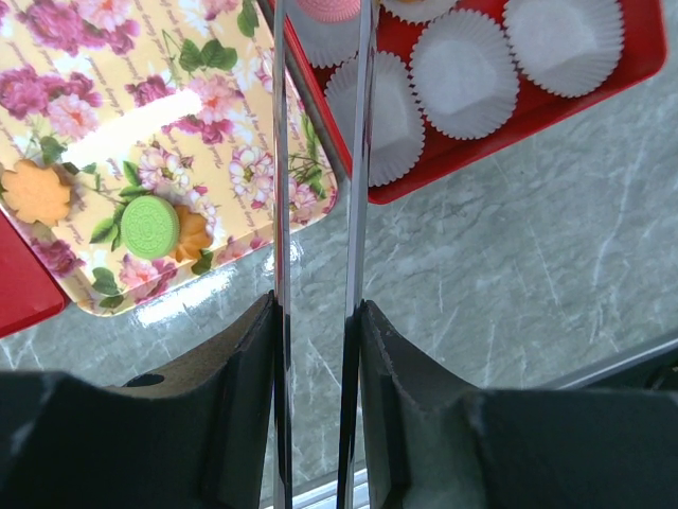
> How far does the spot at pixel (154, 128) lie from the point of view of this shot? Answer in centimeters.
27.9 cm
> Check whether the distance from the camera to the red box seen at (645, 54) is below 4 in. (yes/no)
No
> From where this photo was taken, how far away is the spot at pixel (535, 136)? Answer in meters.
0.313 m
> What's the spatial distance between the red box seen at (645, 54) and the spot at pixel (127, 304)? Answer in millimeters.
386 mm
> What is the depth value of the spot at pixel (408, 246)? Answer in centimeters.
33.3 cm
